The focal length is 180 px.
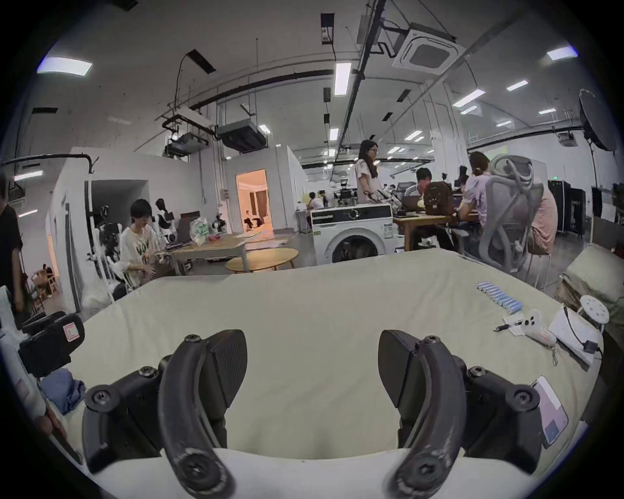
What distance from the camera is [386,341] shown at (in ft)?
0.27

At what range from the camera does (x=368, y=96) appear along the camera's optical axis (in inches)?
198.51

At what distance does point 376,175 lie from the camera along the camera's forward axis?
1.67 metres

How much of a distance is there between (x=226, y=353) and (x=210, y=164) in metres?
6.58

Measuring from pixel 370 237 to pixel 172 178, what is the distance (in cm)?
565.9

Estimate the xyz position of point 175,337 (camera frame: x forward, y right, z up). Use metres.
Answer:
(0.427, -0.419, -0.269)

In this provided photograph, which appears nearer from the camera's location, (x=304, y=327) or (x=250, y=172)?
(x=304, y=327)

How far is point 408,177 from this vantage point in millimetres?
6574

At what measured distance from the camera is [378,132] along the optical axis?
6.78 meters

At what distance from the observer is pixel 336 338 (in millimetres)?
414

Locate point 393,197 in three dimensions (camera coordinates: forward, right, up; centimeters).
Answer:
(144.7, 69.7, 45.2)

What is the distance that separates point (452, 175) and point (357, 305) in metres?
6.41

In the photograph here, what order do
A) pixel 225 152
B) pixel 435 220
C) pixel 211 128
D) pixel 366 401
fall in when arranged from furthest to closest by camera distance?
pixel 225 152 → pixel 211 128 → pixel 435 220 → pixel 366 401

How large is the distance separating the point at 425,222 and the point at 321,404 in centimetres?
132.6

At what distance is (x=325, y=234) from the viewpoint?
1284 millimetres

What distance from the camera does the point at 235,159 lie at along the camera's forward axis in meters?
5.59

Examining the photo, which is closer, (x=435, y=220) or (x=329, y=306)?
(x=329, y=306)

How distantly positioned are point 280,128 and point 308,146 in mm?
1362

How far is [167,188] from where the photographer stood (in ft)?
12.93

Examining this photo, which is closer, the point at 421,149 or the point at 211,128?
the point at 211,128

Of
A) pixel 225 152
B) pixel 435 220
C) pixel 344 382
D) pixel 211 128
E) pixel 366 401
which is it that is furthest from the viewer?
pixel 225 152

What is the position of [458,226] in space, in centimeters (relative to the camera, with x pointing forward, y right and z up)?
(115.0, 115.3, 18.2)

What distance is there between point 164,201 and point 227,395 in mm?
5638
